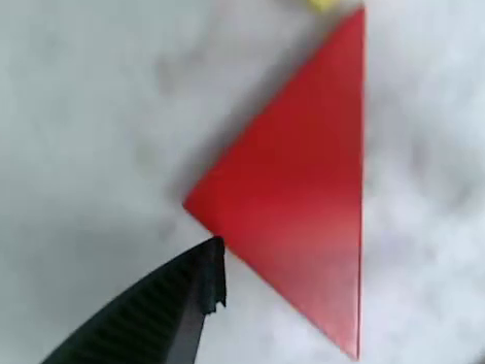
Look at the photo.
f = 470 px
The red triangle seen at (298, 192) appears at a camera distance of 135 mm.
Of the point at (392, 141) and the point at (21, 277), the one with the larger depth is the point at (21, 277).
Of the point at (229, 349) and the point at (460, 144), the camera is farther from the point at (229, 349).
